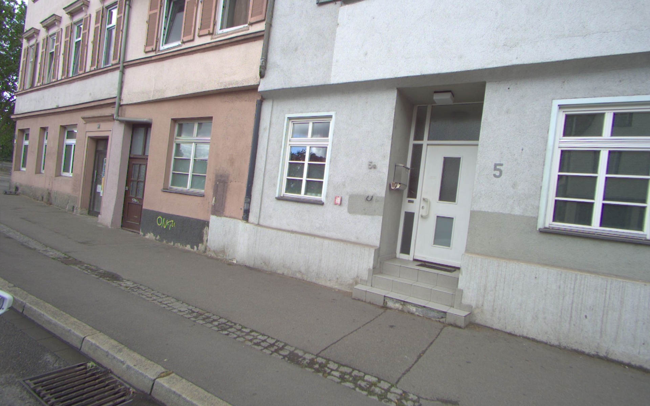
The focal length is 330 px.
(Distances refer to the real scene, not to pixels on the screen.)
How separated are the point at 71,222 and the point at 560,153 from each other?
1188 centimetres

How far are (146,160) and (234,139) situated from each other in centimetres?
377

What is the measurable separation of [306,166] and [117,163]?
6630 millimetres

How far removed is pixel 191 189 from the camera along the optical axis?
8.42m

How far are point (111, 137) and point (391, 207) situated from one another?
8.98m

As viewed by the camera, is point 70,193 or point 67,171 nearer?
point 70,193

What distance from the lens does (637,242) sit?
3.89m

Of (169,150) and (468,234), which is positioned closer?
(468,234)

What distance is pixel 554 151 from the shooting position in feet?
14.6

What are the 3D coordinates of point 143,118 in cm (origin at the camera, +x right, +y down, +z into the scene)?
(-508, -251, 928)

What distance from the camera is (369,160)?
5.83m

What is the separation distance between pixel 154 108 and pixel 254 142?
3910 mm

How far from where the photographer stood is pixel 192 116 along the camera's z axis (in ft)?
27.1

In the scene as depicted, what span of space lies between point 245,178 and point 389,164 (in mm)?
3241

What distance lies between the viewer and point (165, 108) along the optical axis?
8.81 metres

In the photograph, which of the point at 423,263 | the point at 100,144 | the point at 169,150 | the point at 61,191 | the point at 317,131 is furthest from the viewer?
the point at 61,191

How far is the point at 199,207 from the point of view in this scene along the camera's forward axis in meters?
7.94

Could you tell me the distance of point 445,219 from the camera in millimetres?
6011

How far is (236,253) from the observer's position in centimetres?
720

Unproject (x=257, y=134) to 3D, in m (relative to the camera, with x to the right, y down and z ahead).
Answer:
(-1.46, -1.60, 7.11)

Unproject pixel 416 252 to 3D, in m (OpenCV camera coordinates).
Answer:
(1.68, 0.73, 6.25)

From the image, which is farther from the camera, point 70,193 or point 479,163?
point 70,193

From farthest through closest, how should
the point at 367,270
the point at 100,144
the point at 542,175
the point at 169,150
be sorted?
the point at 100,144
the point at 169,150
the point at 367,270
the point at 542,175
